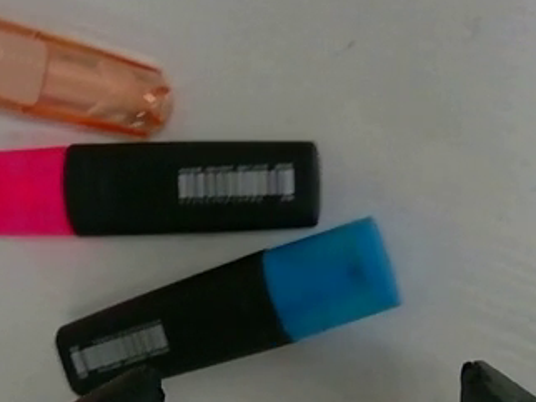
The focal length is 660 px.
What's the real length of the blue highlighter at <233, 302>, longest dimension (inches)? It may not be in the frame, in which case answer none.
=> 4.0 inches.
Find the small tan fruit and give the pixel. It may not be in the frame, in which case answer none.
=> none
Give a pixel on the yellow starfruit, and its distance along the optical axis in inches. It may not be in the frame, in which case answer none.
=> none
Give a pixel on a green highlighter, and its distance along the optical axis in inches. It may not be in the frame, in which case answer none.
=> none
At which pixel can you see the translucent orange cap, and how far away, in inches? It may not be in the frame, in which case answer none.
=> <39, 67>, 7.5 inches
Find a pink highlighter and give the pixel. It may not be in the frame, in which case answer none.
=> <147, 189>
